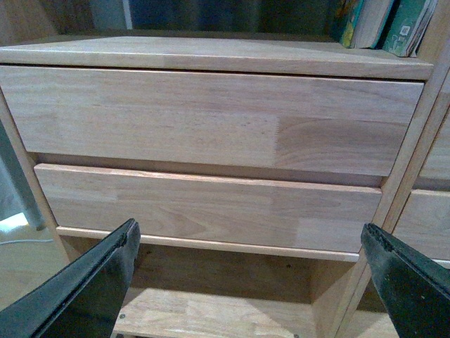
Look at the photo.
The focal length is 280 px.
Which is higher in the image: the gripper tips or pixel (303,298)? the gripper tips
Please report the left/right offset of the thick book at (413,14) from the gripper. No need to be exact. 22 cm right
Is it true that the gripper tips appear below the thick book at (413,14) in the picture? yep
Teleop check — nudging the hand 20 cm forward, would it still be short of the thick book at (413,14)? yep
